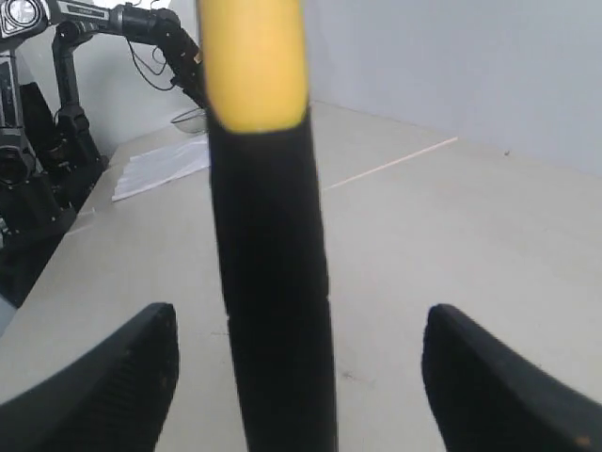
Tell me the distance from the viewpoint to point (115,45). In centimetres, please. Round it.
122cm

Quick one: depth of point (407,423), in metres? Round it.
0.27m

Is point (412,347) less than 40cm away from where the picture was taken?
Yes

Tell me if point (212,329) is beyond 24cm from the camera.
Yes

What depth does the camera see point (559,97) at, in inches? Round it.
18in

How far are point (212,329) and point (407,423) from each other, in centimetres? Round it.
21cm

